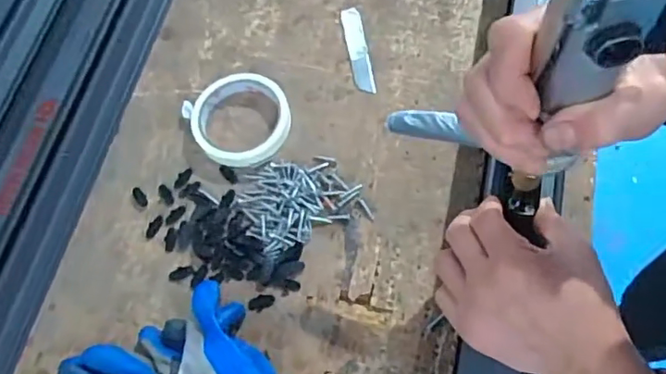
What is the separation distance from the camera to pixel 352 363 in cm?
46.2

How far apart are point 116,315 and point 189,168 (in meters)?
0.15

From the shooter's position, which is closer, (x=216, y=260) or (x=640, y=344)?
(x=216, y=260)

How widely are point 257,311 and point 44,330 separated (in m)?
0.19

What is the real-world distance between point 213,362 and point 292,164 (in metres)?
0.20

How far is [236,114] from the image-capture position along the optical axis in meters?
0.56

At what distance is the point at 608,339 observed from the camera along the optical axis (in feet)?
1.11

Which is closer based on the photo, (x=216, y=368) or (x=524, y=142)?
(x=524, y=142)

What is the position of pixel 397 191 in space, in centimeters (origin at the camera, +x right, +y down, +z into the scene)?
(5.9, 0.4, 51.6)

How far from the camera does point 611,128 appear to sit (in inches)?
10.12

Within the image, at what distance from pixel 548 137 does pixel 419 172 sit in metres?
0.25

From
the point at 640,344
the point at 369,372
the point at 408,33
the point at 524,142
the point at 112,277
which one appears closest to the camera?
the point at 524,142

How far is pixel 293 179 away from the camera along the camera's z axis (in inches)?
20.42

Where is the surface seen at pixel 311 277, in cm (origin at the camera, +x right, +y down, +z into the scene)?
(-1.9, 7.9, 49.0)

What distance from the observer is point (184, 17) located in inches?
24.24

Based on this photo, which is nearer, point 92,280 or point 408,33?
point 92,280

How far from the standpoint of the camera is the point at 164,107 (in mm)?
572

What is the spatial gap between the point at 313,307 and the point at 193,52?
30.2 cm

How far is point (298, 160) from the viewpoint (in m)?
0.54

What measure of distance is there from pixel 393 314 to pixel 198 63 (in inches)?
12.90

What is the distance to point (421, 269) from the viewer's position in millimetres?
486

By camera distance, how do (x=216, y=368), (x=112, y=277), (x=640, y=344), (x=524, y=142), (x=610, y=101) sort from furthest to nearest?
1. (x=640, y=344)
2. (x=112, y=277)
3. (x=216, y=368)
4. (x=524, y=142)
5. (x=610, y=101)

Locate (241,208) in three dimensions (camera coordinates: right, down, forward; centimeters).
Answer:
(-8.4, 2.0, 51.5)
